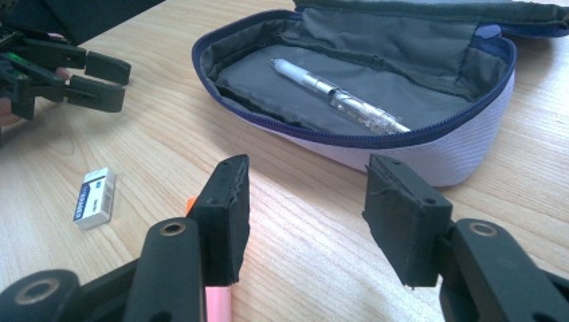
Prompt: Would you mind estimating how wide the eraser is?
1) 2 centimeters
2) 1 centimeter
Response: 1) 2 centimeters

Prompt: From this vantage point, how far off is the highlighter?
1) 13 centimeters
2) 6 centimeters
Response: 1) 13 centimeters

Prompt: Given the pencil case and the eraser, return the one farther from the camera.
1) the eraser
2) the pencil case
Response: 1) the eraser

